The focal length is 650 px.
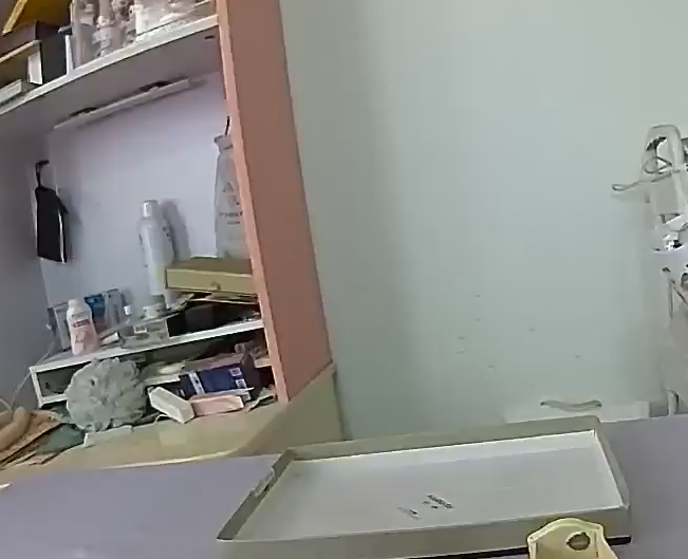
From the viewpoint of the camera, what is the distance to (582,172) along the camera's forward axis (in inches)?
40.84

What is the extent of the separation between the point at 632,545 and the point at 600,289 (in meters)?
0.74

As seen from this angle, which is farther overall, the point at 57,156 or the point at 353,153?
the point at 57,156

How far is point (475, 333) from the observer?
111.6 cm

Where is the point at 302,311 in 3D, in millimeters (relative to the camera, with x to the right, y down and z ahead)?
(-68, 51, 1074)

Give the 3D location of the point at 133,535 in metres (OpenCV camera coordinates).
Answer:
(-0.201, 0.222, 0.546)

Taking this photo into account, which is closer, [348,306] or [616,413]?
[616,413]

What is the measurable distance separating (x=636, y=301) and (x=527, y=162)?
0.30m

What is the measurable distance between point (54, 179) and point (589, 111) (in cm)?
102.9

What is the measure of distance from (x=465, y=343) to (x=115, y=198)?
72.8cm

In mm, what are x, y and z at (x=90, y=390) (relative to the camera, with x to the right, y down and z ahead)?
(-402, 155, 962)

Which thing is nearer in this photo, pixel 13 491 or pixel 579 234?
pixel 13 491

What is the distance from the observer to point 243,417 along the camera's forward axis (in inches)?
35.38

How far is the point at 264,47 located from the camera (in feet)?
3.42

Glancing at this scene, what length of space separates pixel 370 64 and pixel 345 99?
0.248ft

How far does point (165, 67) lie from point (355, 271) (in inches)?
19.60

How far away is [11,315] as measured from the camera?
118.5cm

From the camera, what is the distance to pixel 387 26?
1094mm

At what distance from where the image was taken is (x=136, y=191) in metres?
1.22

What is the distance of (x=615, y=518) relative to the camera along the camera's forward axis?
0.37m

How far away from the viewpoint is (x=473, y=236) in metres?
1.10

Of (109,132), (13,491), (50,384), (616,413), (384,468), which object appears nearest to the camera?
(384,468)

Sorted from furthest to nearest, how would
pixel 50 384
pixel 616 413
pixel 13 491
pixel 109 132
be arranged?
pixel 109 132 > pixel 50 384 > pixel 616 413 > pixel 13 491
